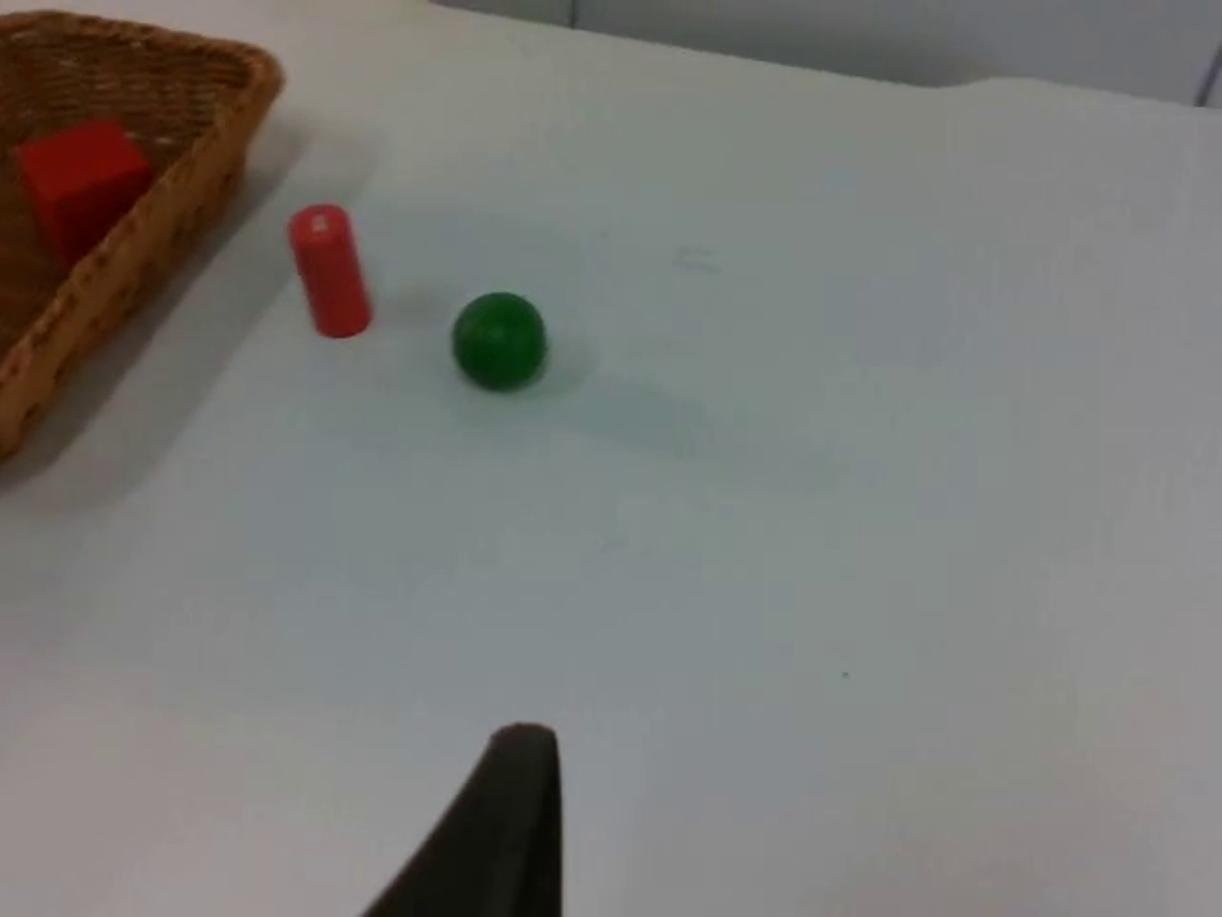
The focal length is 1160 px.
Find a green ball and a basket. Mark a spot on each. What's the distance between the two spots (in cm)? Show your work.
Green ball: pixel (499, 335), depth: about 53.2 cm
Basket: pixel (188, 96), depth: about 66.4 cm
Gap across the image: about 24.2 cm
Depth gap = 66.4 - 53.2 = 13.2 cm
Distance = sqrt(gap across the image^2 + depth gap^2) = sqrt(24.2^2 + 13.2^2) = 27.6 cm
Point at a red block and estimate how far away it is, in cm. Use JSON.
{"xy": [86, 172], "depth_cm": 57.5}
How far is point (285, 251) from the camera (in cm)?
63.3
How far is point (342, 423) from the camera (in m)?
0.55
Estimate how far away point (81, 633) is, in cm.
47.5
